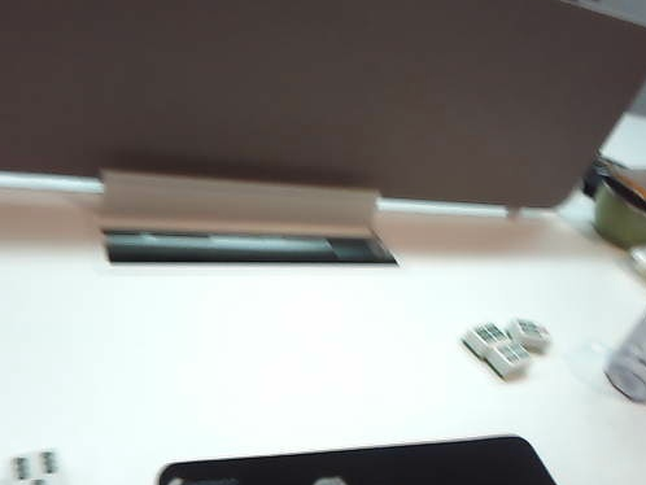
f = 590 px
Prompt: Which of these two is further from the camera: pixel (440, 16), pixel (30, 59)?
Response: pixel (440, 16)

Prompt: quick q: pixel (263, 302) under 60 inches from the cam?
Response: yes

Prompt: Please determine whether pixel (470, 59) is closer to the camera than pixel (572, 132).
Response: yes

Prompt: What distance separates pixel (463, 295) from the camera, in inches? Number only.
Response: 31.0

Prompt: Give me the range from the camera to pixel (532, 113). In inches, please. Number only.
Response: 34.4

